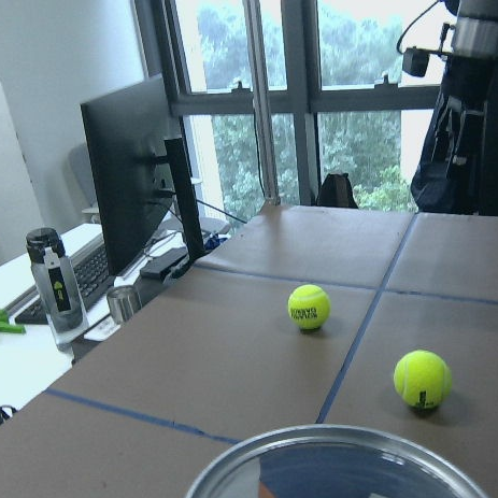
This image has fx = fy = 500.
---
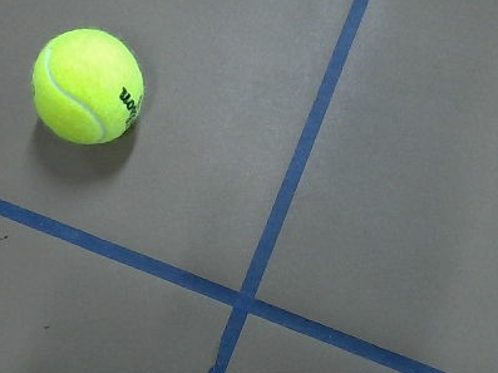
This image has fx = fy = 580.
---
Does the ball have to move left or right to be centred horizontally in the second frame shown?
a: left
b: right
b
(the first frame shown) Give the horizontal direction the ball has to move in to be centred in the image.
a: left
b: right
a
